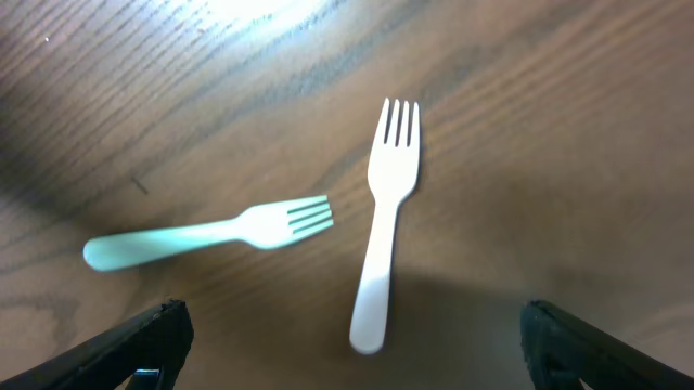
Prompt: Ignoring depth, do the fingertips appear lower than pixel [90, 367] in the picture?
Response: No.

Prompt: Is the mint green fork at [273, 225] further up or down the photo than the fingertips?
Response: The mint green fork at [273, 225] is further up in the photo.

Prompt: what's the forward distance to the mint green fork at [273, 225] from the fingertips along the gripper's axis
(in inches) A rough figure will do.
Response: 4 in ahead.

